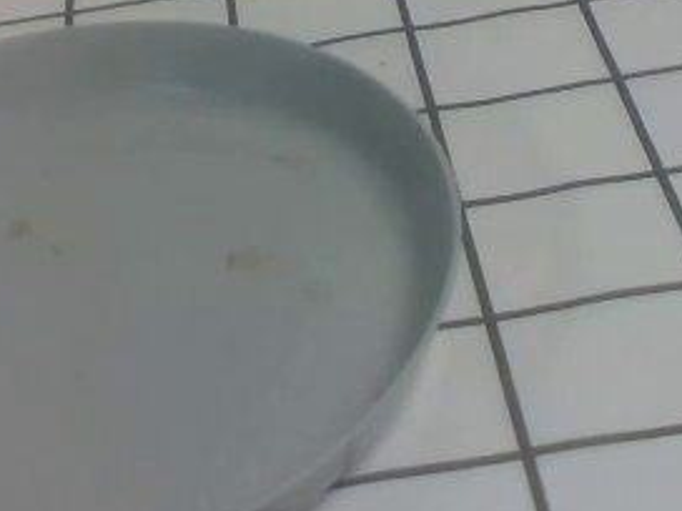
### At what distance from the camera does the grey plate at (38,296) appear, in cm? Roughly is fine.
35 cm

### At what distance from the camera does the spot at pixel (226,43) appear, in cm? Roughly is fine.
40 cm

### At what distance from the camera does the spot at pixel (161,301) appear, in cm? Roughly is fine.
35 cm

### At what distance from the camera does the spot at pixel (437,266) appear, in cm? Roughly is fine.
33 cm

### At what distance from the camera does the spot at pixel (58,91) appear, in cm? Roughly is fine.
41 cm

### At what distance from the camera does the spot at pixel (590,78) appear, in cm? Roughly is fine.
39 cm

